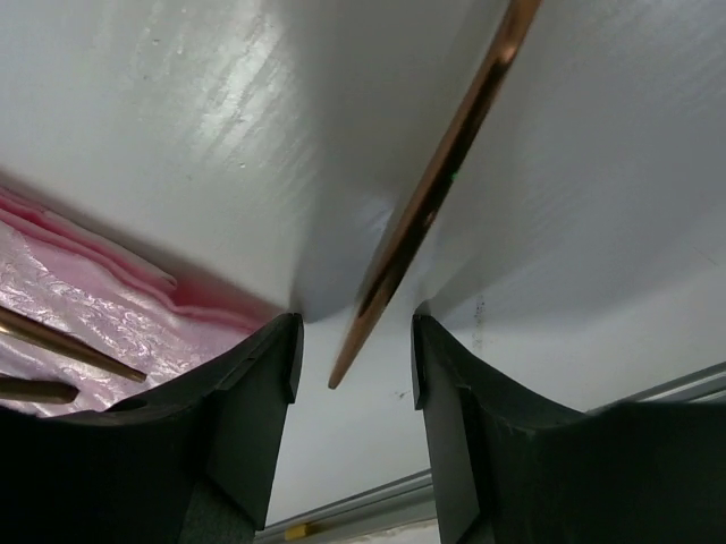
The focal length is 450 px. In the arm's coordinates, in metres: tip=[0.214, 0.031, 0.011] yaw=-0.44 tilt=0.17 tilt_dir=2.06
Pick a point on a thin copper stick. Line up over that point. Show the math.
Thin copper stick: at (438, 192)
Spot straight below the gripper: (355, 324)
Error right in the image ≈ 0.022 m
Error up in the image ≈ 0.057 m
Image right, in the arm's axes = (cos(yaw), sin(yaw)) = (cos(-0.44), sin(-0.44)) = (0.905, -0.426)
Image up, in the arm's axes = (-sin(yaw), cos(yaw)) = (0.426, 0.905)
Move = error right · image right + error up · image up = 0.022 · (0.905, -0.426) + 0.057 · (0.426, 0.905) = (0.044, 0.042) m
Goal = tip + move = (0.214, 0.031) + (0.044, 0.042) = (0.258, 0.073) m
Length of the move = √(0.044² + 0.042²) = 0.061 m
Lined up already (within 0.02 m)? 0.061 ≥ 0.02, so no
